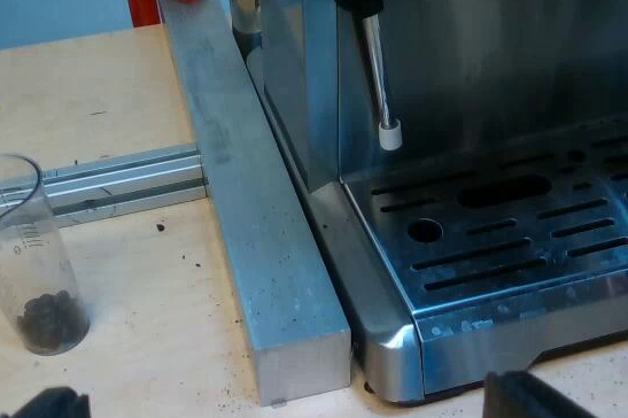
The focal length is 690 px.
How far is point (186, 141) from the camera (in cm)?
55.1
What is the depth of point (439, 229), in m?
0.386
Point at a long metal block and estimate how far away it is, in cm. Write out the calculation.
Location: (261, 248)
Edge pixels: (209, 197), (289, 177)
Span in pixels = sqrt((289 - 209)**2 + (197 - 177)**2) = 82 px
Actual span ~ 5.1 cm
Distance from the camera = focal length * actual span / span in pixels = 690 * 5.1 / 82 = 42.9 cm
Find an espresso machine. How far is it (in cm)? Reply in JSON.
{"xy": [467, 145], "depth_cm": 43.1}
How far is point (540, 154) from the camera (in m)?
0.423
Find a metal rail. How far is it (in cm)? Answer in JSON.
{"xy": [111, 182], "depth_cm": 47.8}
